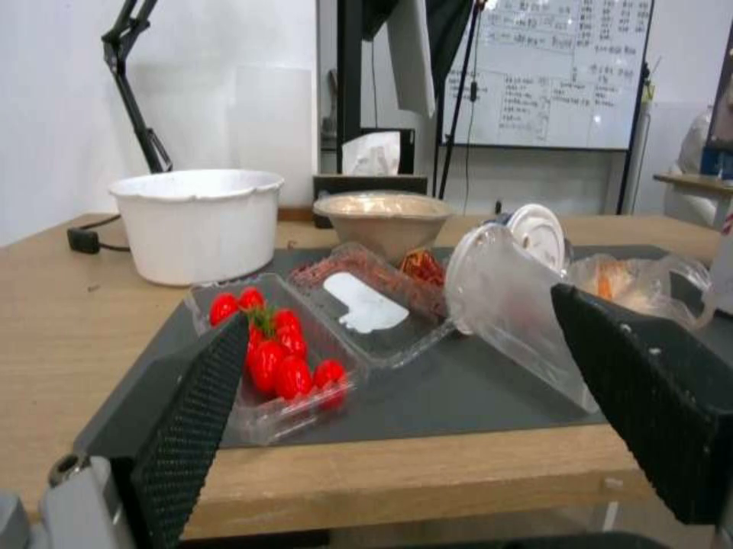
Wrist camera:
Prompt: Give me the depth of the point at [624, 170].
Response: 2964 mm

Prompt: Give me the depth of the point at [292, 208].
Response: 780 mm

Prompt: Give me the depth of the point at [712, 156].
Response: 1430 mm

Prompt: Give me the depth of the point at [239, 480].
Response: 216 mm

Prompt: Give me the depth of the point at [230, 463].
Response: 227 mm

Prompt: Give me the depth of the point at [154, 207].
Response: 415 mm

